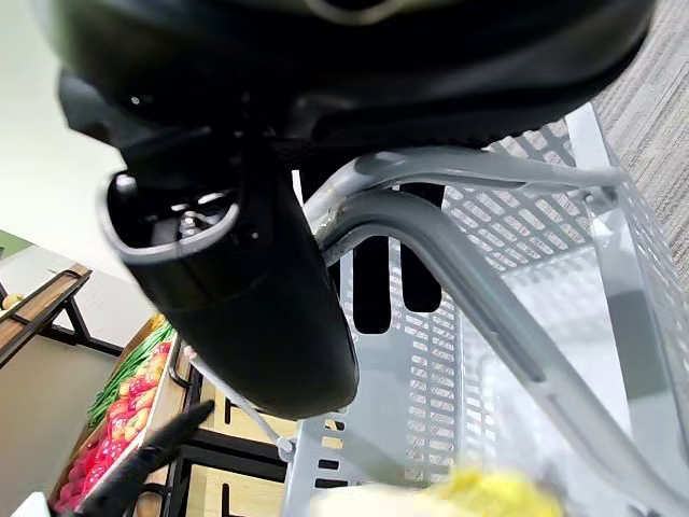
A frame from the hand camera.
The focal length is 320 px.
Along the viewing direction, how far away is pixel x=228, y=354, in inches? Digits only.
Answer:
2.5
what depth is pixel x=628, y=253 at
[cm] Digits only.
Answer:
14.9
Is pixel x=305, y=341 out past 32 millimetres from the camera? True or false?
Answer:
True
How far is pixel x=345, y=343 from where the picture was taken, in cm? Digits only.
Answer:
8.0
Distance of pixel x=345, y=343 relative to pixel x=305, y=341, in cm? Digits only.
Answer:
1.5
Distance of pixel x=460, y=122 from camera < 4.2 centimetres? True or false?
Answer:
False
